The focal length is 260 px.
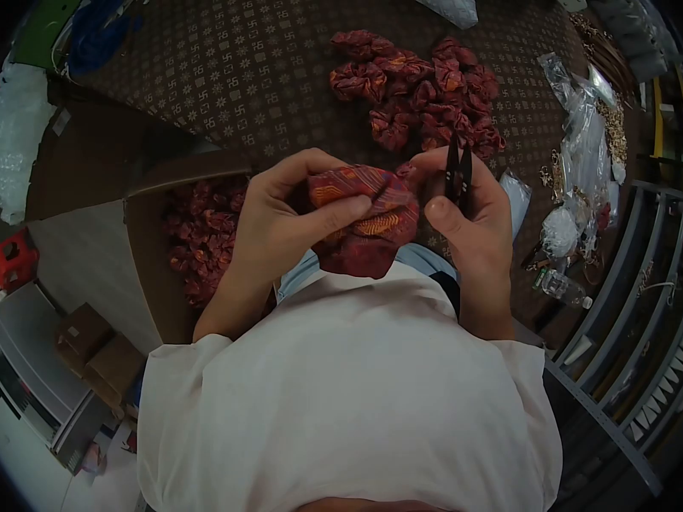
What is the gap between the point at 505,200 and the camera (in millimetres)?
161

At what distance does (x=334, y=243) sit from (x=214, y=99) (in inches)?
16.93

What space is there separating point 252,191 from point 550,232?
2.373 ft

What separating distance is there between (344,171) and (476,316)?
0.670 feet

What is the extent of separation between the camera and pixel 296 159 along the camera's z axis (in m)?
0.165

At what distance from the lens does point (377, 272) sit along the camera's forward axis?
0.229m

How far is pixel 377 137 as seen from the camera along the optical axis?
43.9 cm

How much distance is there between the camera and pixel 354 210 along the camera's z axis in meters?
0.175

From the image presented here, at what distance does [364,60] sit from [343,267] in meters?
0.414

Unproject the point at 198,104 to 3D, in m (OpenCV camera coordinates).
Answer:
(-0.286, -0.301, 0.400)

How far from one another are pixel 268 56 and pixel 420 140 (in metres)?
0.349

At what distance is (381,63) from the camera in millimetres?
387

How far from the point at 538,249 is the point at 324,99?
0.648m

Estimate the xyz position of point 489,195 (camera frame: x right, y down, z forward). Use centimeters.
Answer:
(10.6, -4.3, 16.4)

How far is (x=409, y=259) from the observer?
38.9 cm

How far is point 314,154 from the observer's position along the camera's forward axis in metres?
0.167

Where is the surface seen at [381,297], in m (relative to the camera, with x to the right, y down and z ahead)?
(0.036, 0.037, 0.235)

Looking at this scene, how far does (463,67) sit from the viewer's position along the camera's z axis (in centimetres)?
42.7
